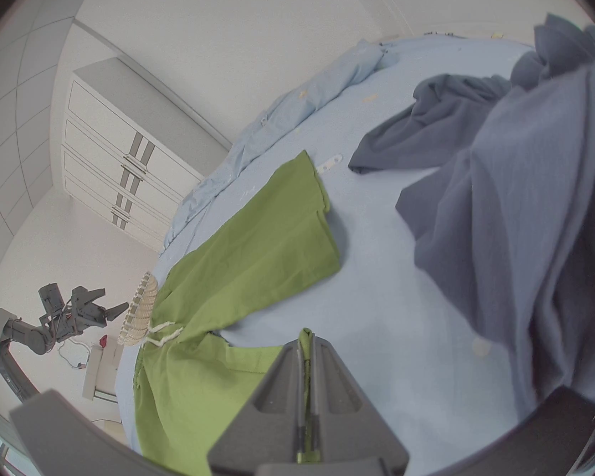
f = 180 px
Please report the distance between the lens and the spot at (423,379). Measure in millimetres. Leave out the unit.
67
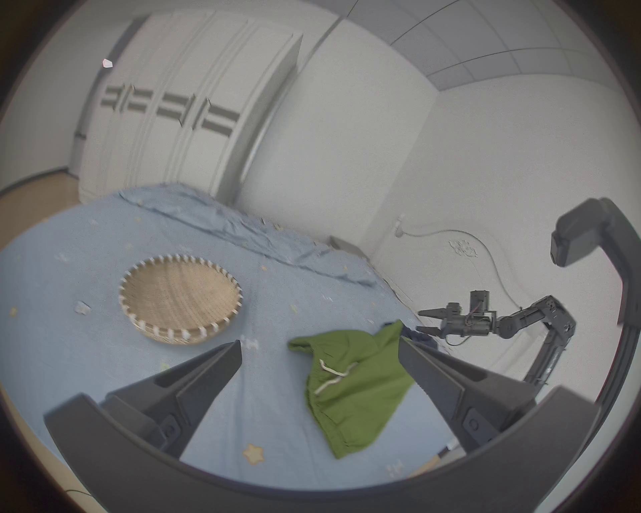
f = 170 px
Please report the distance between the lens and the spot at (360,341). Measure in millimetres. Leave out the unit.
451
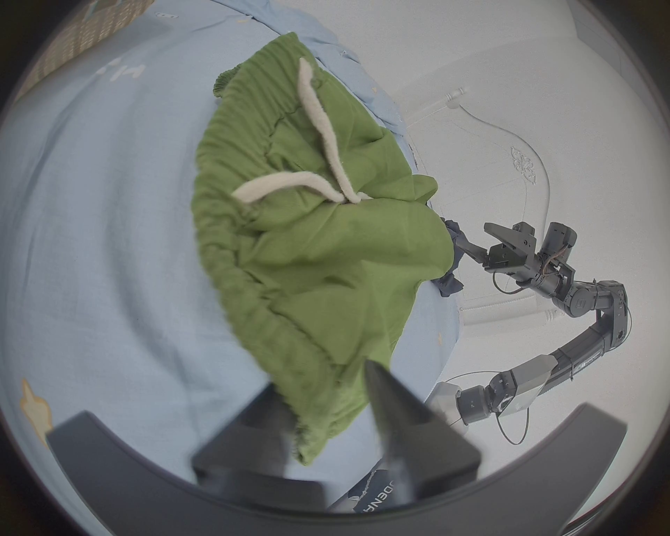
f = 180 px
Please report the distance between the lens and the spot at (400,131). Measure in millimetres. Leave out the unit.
658
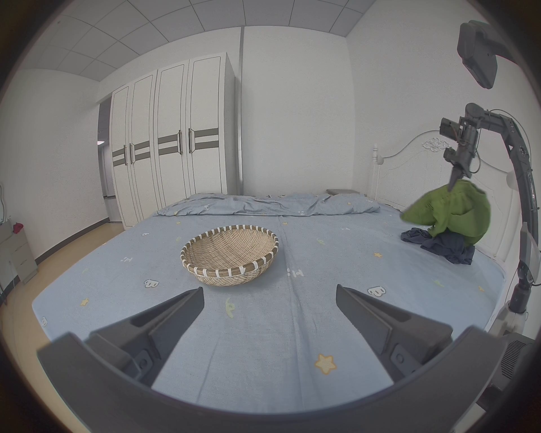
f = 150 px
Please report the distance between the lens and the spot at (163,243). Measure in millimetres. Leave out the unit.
536
